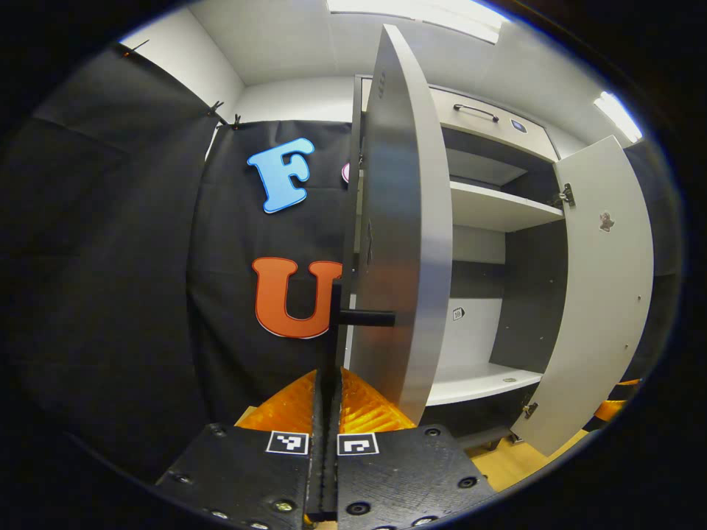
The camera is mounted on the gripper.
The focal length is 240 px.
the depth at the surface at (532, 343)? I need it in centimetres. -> 44.5 centimeters
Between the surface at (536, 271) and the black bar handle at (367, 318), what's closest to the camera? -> the black bar handle at (367, 318)
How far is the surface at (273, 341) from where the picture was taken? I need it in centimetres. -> 70.2 centimeters
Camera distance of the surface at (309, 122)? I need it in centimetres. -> 78.6 centimeters
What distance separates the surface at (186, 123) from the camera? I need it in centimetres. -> 47.7 centimeters
